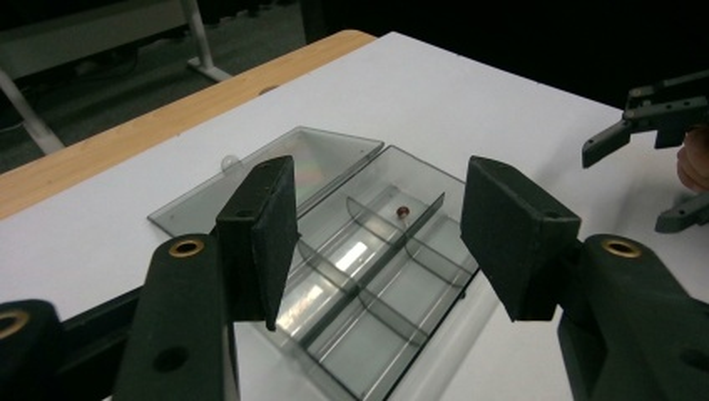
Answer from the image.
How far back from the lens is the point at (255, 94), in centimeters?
50.2 cm.

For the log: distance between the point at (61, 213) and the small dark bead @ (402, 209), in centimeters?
30.5 cm.

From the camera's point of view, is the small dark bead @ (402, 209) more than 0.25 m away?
Yes.

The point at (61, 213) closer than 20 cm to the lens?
No.

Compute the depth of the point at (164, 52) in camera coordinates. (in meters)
2.042 m.

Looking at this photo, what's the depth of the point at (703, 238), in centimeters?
31.9 cm.

